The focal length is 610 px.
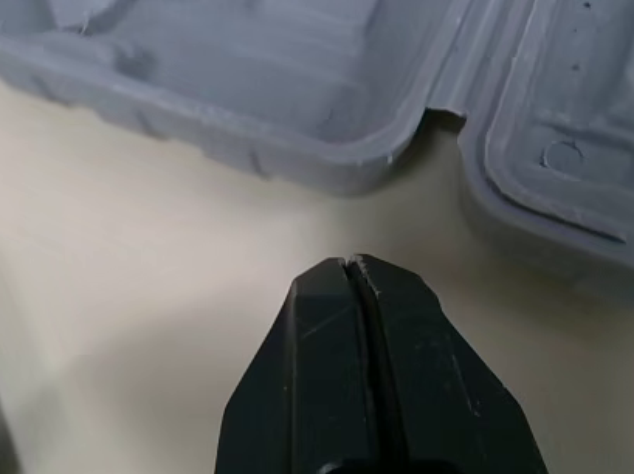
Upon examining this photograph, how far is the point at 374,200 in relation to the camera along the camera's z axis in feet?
0.410

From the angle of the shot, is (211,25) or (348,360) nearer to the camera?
(348,360)

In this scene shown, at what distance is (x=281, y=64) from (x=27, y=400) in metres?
0.087

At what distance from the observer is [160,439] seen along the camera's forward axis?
0.366ft

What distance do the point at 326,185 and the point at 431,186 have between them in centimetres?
2.2

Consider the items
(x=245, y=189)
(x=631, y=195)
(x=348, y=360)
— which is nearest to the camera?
(x=348, y=360)

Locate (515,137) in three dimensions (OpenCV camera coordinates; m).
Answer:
(0.037, -0.019, 0.114)

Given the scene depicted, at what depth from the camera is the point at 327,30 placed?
13.7cm

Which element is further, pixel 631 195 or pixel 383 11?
pixel 383 11

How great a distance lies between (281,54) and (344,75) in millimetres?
15

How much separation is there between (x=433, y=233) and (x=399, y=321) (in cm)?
5.2

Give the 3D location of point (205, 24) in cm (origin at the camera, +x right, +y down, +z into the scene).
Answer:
(-2.6, -5.0, 14.0)

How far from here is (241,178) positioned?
0.130m

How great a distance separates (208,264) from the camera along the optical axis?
0.124 meters

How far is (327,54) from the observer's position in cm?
13.5

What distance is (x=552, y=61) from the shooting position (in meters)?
0.131

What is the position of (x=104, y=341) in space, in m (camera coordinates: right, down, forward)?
(-0.042, 0.021, 0.119)

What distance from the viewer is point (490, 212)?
0.348 feet

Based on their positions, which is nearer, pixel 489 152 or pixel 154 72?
pixel 489 152

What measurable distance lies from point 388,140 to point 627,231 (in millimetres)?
43

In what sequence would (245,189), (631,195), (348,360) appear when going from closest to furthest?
(348,360) < (631,195) < (245,189)

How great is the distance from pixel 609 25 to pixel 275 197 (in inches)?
3.30

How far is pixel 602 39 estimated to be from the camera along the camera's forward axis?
135 millimetres
